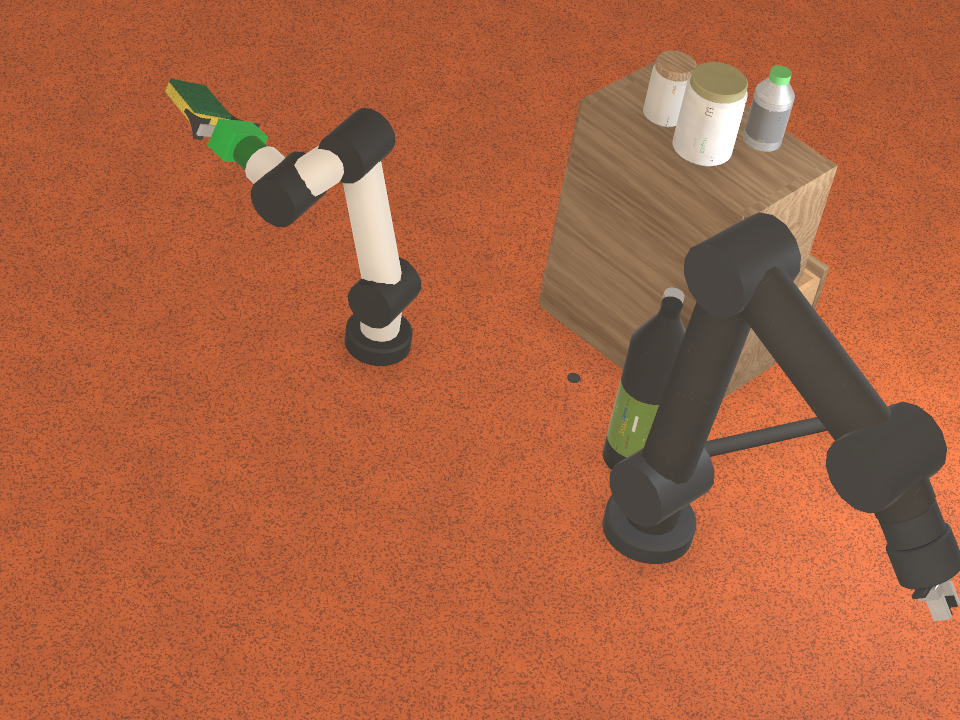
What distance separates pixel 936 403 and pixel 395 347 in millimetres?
857

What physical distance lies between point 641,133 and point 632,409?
0.40 metres

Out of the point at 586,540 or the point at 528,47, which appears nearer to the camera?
the point at 586,540

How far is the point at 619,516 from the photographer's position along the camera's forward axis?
304.0 centimetres

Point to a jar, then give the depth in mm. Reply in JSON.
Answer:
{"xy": [668, 87], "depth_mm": 3046}

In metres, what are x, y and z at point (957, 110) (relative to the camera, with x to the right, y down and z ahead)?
(0.879, -0.459, 3.934)

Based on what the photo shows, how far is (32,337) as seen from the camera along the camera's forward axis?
319.1cm

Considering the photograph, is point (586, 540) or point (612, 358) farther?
point (612, 358)

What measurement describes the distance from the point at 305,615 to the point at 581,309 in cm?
72.6

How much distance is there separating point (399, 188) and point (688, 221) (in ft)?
2.18

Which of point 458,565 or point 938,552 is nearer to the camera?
point 938,552

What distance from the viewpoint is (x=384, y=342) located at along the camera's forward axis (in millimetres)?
3233

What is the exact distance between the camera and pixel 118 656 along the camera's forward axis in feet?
9.15

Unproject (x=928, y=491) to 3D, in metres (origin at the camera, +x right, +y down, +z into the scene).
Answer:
(0.546, 0.160, 2.602)

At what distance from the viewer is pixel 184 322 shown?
128.24 inches

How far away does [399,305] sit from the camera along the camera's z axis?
3175 millimetres

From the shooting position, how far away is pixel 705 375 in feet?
9.15

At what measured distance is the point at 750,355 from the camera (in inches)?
128.85
